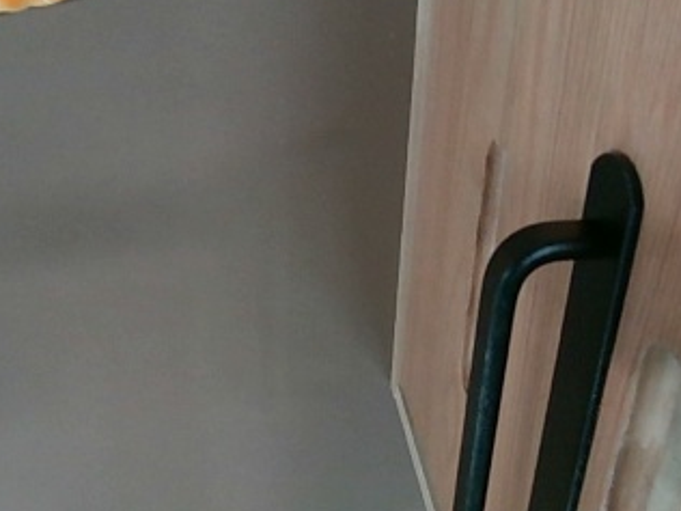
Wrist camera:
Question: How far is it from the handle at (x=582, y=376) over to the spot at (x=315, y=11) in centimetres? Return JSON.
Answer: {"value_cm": 27.7}

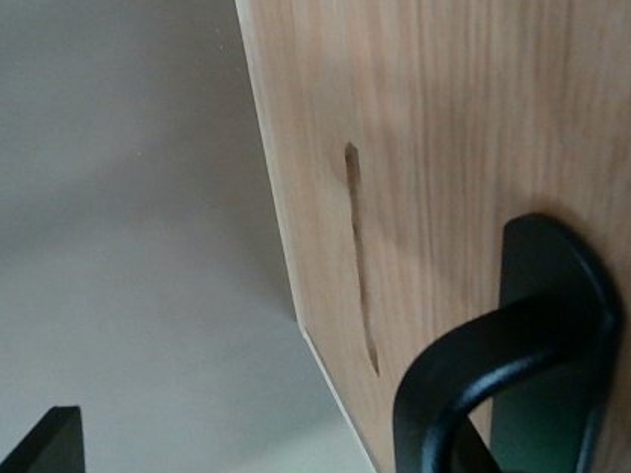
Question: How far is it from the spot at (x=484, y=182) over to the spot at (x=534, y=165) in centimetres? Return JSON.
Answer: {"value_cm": 2.1}

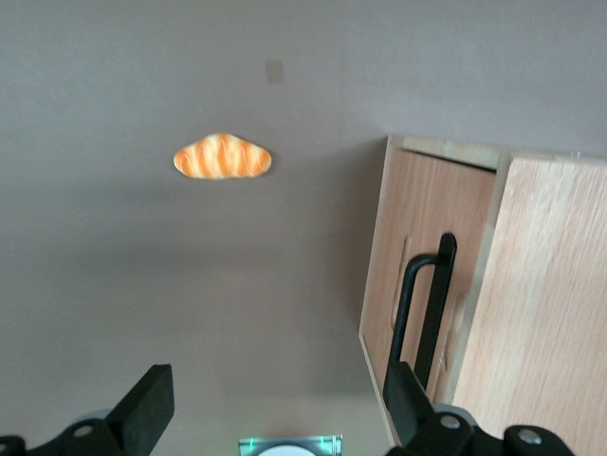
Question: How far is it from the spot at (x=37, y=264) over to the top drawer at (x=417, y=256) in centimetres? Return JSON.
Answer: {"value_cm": 58.9}

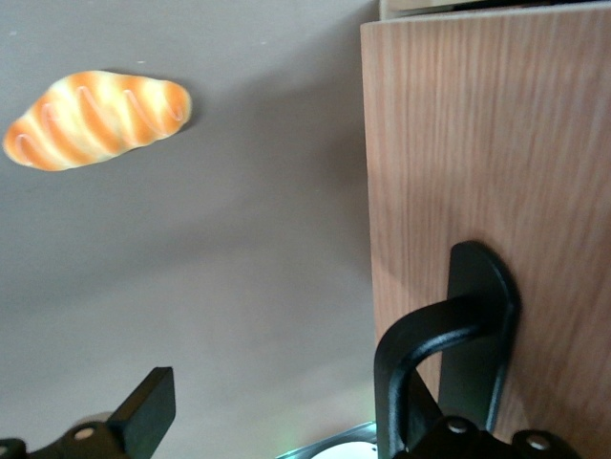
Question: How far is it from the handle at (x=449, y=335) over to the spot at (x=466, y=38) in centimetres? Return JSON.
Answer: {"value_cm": 9.5}

